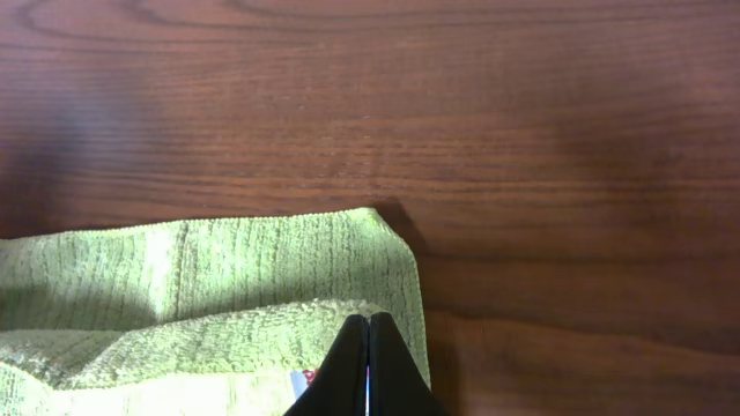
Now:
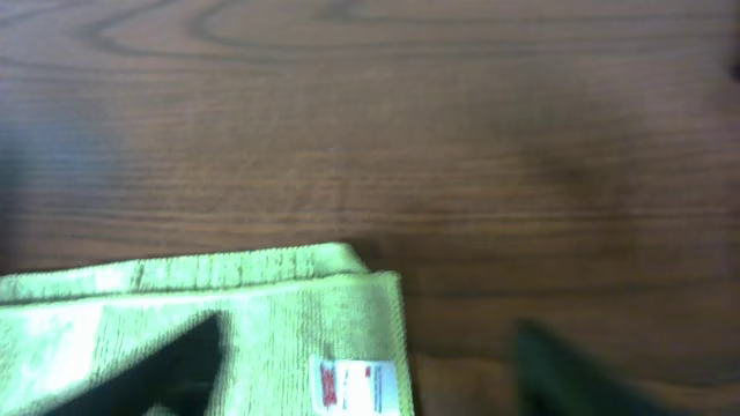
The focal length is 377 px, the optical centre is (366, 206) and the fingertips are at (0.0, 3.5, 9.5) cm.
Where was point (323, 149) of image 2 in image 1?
[357, 118]
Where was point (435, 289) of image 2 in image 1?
[466, 253]
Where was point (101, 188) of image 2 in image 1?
[146, 154]
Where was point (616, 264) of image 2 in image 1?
[652, 234]
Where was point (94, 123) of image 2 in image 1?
[137, 92]
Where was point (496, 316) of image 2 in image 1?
[526, 280]
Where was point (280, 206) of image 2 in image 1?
[316, 172]
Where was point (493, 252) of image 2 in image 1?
[524, 220]
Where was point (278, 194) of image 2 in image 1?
[313, 161]
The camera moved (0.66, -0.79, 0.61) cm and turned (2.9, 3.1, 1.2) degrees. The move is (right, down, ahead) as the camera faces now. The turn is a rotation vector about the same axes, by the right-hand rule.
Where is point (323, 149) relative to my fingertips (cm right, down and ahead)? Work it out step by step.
Match in image 1: (357, 118)
Lens distortion: small
With the camera's turn undone = (357, 118) rotated by (-2.9, -3.1, -1.2) degrees = (335, 138)
Disparity in x = 335 - 323 = 12 px
Pixels from centre = 335 - 366 = -31 px
Depth = (focal length × move right - pixels from centre × move ahead) / disparity = (377 × 0.66 - (-31) × 0.61) / 12 = (248.82 - (-18.91)) / 12 = 267.73 / 12 = 22.3 cm
Right of the camera = (x - centre x) × depth / focal length = (323 - 366) × 22.3 / 377 = -2.5 cm
Down from the camera = (y - centre y) × depth / focal length = (149 - 206) × 22.3 / 377 = -3.4 cm
From the fingertips = (right, down, depth) - fingertips = (-2.5, -3.4, 22.3) - (0.0, 3.5, 9.5) = (-2.5, -6.9, 12.8) cm
Would closing now pinch that exact spot? no
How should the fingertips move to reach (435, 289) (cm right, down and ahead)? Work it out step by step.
Match in image 1: (466, 253)
Lens distortion: small
With the camera's turn undone = (466, 253) rotated by (-2.9, -3.1, -1.2) degrees = (446, 270)
Disparity in y = 270 - 289 = -19 px
Pixels from centre = 270 - 206 = 64 px
Depth = (focal length × move down - pixels from centre × move ahead) / disparity = (377 × (-0.79) - 64 × 0.61) / (-19) = (-297.83 - 39.04) / (-19) = -336.87 / (-19) = 17.7 cm
Right of the camera = (x - centre x) × depth / focal length = (435 - 366) × 17.7 / 377 = 3.2 cm
Down from the camera = (y - centre y) × depth / focal length = (289 - 206) × 17.7 / 377 = 3.9 cm
From the fingertips = (right, down, depth) - fingertips = (3.2, 3.9, 17.7) - (0.0, 3.5, 9.5) = (3.2, 0.4, 8.2) cm
Would closing now pinch that exact spot? no
